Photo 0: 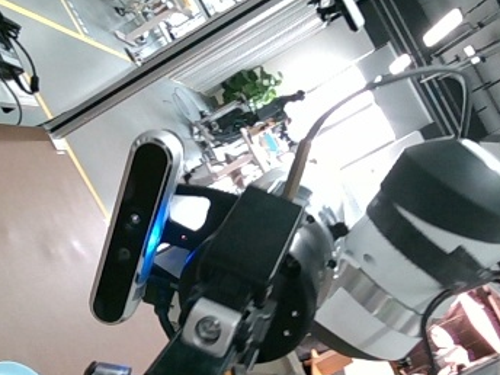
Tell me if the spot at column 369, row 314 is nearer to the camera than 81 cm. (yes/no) yes
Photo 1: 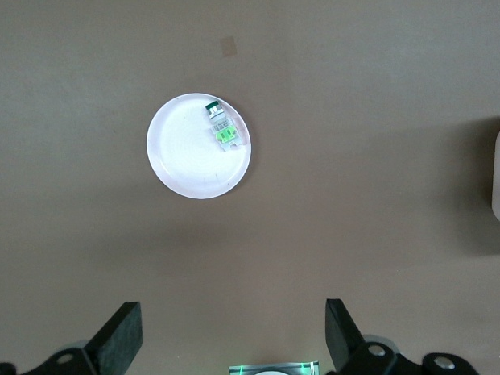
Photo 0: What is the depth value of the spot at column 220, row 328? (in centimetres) It's roughly 25.8 cm from the lens.
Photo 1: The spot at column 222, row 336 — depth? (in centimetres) About 65.5 cm from the camera.
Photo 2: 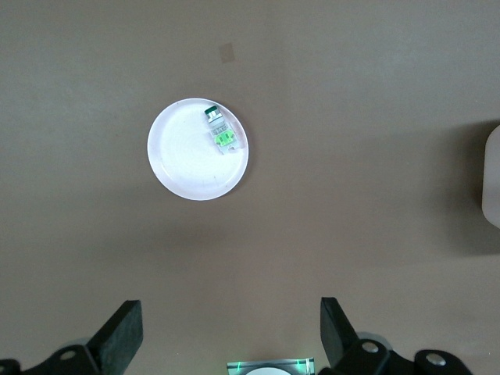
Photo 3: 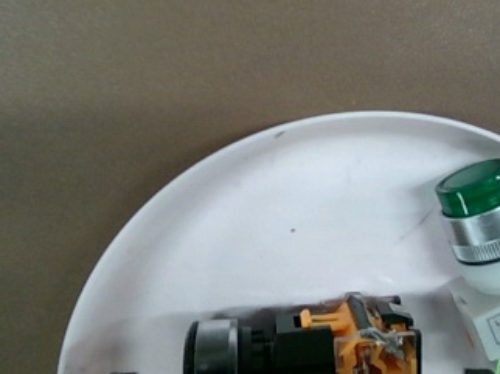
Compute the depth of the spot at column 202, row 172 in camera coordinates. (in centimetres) Roughly 17.4 cm.
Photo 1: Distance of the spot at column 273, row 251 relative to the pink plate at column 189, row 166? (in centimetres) Looks like 22.7 cm.
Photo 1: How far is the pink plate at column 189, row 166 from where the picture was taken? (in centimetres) About 57.4 cm.
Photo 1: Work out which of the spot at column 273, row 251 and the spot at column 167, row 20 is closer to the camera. Looks like the spot at column 167, row 20.
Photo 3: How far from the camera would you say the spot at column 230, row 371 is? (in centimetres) 17.1 cm.
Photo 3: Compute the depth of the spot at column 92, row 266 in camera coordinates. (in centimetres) It's about 19.7 cm away.
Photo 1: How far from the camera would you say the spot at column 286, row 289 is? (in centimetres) The camera is 62.0 cm from the spot at column 286, row 289.
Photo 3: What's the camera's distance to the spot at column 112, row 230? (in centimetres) It's 19.5 cm away.
